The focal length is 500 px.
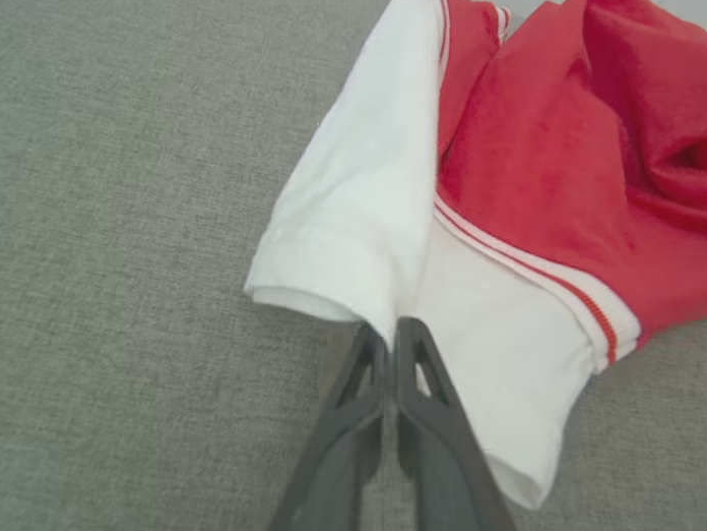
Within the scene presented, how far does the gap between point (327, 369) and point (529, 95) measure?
121 mm

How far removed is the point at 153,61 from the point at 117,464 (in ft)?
0.503

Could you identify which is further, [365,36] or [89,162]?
[365,36]

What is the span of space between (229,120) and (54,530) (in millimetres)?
138

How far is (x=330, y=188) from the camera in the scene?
12.2cm

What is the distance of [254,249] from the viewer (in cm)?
15.5

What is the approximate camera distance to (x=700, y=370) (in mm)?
163

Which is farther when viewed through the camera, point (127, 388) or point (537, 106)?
point (537, 106)

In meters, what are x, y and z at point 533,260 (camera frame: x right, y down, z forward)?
(0.054, -0.001, 0.146)

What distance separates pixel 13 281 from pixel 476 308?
125mm

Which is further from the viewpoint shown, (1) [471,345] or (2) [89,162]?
(2) [89,162]

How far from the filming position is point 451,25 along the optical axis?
0.183 m

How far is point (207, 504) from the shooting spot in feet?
0.384

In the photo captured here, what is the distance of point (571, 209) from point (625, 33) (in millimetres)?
97

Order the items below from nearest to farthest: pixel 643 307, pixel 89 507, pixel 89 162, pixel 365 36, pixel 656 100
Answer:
pixel 89 507, pixel 643 307, pixel 89 162, pixel 656 100, pixel 365 36

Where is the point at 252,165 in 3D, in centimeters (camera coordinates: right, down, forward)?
(-3.5, -3.4, 17.5)

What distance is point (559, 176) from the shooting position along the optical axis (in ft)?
0.539

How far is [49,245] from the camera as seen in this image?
14.4cm

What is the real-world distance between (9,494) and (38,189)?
87mm

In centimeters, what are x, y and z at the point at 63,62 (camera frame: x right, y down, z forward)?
(-10.8, -7.5, 19.0)

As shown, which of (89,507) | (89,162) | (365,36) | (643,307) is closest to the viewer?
(89,507)

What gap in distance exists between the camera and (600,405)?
0.148 meters

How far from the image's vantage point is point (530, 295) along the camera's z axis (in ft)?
0.445
